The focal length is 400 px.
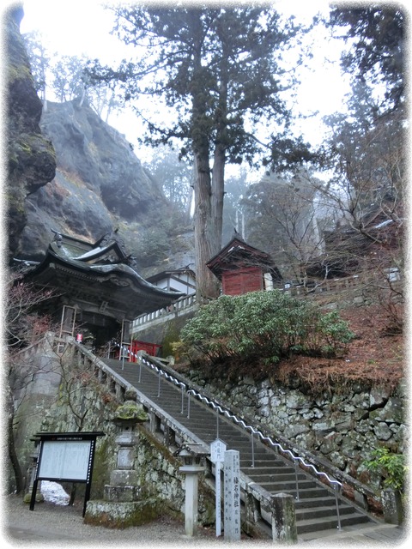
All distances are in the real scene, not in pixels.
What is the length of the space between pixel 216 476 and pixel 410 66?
11054mm

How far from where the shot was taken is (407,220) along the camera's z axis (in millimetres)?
9445

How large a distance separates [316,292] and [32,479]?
12.3 meters

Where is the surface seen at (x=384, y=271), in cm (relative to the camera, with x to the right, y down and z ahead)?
(591, -10, 1310)

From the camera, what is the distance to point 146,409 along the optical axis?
894cm

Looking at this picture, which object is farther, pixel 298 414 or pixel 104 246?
pixel 104 246

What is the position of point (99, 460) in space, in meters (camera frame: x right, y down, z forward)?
(-2.53, 4.44, 9.48)

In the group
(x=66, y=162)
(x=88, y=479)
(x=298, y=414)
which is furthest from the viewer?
(x=66, y=162)

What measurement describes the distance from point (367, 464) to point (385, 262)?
22.9ft

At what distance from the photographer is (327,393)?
9.05m

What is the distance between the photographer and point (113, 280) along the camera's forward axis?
16125 mm

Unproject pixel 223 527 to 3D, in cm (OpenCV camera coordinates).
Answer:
(29, 417, 655)

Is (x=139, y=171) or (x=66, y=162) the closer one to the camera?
(x=66, y=162)

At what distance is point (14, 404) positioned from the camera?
41.6ft

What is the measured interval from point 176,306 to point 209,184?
7332 millimetres

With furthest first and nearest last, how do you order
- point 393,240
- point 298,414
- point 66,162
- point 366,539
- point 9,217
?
point 66,162 → point 9,217 → point 393,240 → point 298,414 → point 366,539

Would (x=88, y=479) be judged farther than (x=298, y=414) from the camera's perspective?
No

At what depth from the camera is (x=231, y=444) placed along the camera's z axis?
898 centimetres

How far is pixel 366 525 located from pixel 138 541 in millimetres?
4045

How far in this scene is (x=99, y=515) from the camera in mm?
6984

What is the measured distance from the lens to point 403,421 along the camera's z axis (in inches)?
304

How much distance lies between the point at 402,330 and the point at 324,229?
900 cm

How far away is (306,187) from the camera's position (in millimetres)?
18500
